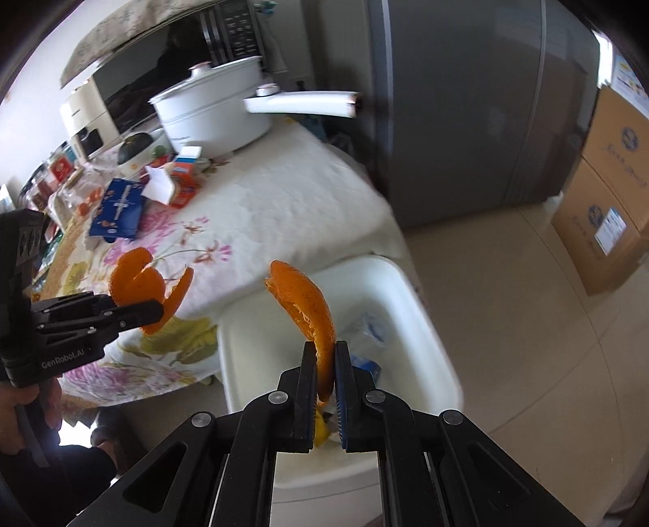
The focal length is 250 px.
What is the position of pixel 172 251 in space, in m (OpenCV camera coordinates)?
(-0.199, -0.045, 0.279)

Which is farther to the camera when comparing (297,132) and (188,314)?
(297,132)

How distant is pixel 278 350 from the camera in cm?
39.2

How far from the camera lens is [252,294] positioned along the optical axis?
0.849 feet

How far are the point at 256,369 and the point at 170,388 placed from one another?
0.621 ft

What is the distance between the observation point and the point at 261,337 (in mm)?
341

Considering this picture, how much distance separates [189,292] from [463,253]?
2.004 ft

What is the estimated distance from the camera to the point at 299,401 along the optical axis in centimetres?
7.8

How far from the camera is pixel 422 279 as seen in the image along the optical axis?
0.553 m

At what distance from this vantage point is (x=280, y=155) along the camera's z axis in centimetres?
37.0

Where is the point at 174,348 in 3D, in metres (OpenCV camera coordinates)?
(-0.198, 0.083, 0.276)

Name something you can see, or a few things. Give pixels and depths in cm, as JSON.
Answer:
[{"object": "grey fridge", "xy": [467, 114], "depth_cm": 34.0}, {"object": "white bin", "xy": [406, 292], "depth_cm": 26.5}]

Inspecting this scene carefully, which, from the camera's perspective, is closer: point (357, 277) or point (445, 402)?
point (445, 402)

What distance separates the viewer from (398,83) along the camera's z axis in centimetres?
28.4

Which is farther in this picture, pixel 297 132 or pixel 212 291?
pixel 297 132

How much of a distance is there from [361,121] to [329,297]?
41.2cm

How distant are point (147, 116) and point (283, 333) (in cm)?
66.6

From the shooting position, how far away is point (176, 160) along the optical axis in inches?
13.00
